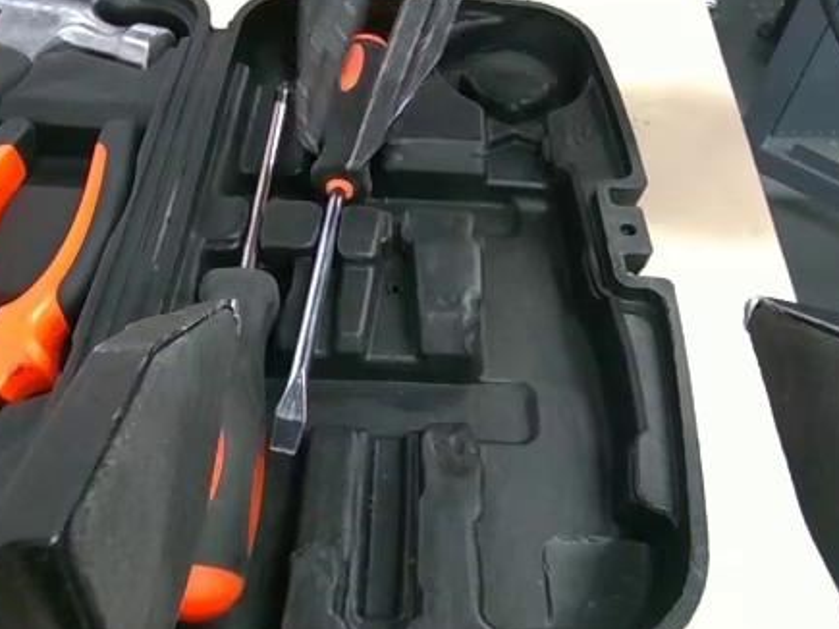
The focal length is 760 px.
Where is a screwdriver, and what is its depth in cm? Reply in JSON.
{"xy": [342, 186], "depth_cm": 22.9}
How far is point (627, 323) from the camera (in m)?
0.213
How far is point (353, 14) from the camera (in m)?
0.211
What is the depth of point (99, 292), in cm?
19.7
